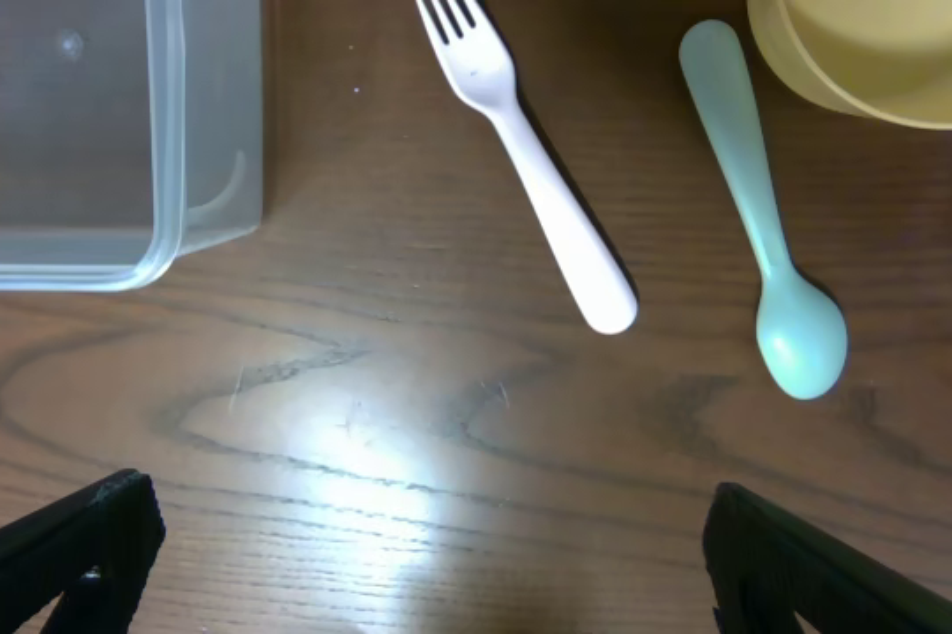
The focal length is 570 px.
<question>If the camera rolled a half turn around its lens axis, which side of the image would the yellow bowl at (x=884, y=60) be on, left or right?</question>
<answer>Left</answer>
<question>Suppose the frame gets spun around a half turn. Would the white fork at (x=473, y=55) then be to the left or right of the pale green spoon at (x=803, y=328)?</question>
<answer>Right</answer>
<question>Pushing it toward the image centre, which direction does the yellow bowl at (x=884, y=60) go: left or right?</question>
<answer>Left</answer>
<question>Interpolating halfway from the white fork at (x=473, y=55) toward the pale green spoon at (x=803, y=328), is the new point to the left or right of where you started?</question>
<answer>Right</answer>
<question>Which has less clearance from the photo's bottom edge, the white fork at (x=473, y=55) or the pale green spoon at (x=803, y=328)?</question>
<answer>The pale green spoon</answer>
